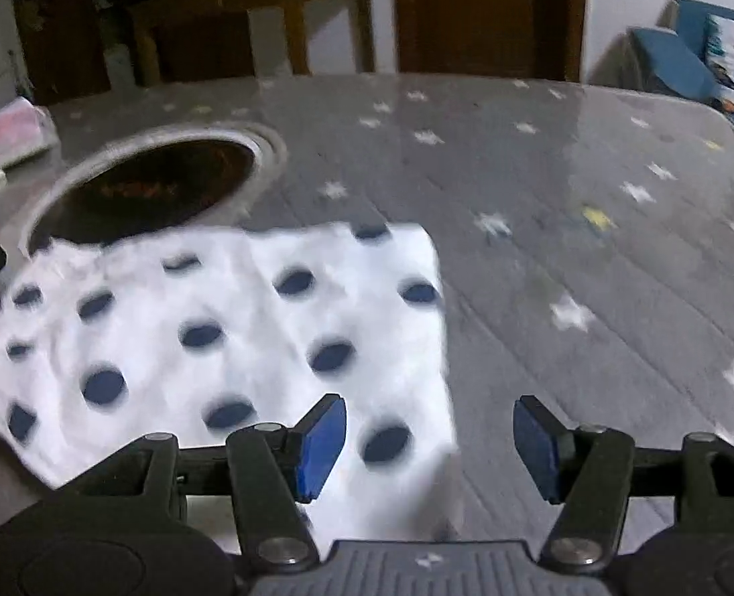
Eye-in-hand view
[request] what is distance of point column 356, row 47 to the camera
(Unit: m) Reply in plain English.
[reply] The range from the camera to point column 356, row 47 is 2.21 meters.
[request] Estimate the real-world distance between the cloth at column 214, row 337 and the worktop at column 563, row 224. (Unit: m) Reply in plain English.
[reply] Measured in 3D, the distance from the cloth at column 214, row 337 to the worktop at column 563, row 224 is 0.23 meters.
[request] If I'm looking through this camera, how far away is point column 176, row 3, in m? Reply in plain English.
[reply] Relative to the camera, point column 176, row 3 sits at a depth of 1.53 meters.
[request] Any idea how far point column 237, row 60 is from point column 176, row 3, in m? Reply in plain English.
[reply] Taking depth into account, point column 237, row 60 and point column 176, row 3 are 0.96 meters apart.
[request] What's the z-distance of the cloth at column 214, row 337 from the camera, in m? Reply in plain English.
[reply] Along the camera's viewing axis, the cloth at column 214, row 337 is 0.22 meters out.
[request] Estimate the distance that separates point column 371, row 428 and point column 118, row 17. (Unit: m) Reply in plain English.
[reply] Point column 118, row 17 lies at a distance from point column 371, row 428 of about 4.29 meters.
